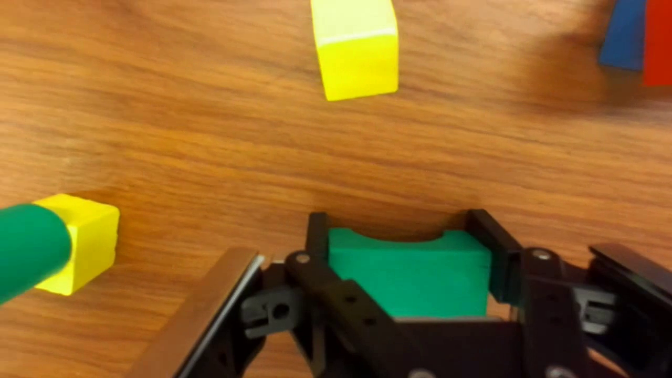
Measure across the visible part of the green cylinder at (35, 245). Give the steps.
Actual span ≈ 2.9 cm
Edges: (35, 205), (35, 284)
Span in the image = 284 - 205 = 79 px
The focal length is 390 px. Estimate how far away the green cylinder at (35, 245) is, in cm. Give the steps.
Distance = focal length × actual span / span in the image = 390 × 2.9 / 79 = 14.3 cm
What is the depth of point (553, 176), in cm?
16.1
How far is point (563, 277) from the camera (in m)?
0.11
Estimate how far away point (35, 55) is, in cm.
16.2
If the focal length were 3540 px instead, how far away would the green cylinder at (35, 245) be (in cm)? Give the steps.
Distance = focal length × actual span / span in the image = 3540 × 2.9 / 79 = 129.9 cm
